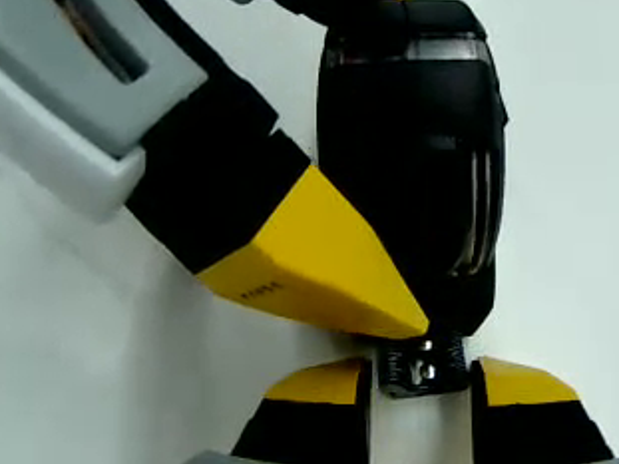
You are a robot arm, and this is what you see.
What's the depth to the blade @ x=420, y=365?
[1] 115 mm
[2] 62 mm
1
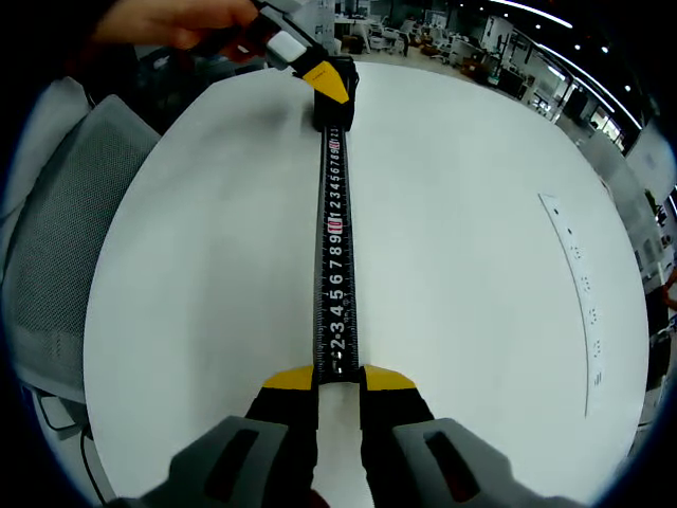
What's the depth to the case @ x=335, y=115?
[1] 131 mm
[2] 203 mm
2
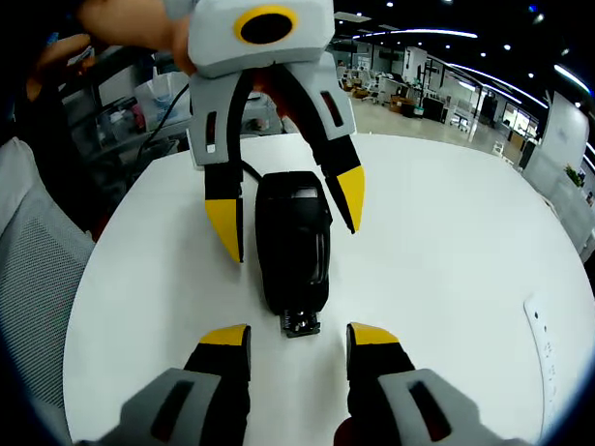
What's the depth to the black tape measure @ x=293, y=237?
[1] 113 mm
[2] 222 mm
1
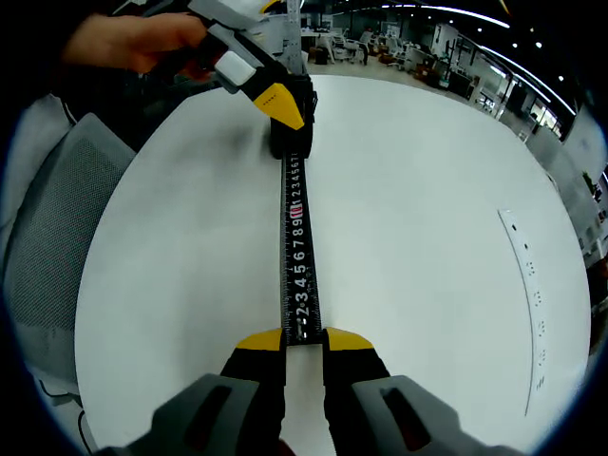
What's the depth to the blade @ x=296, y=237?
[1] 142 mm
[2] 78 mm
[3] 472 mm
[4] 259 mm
1
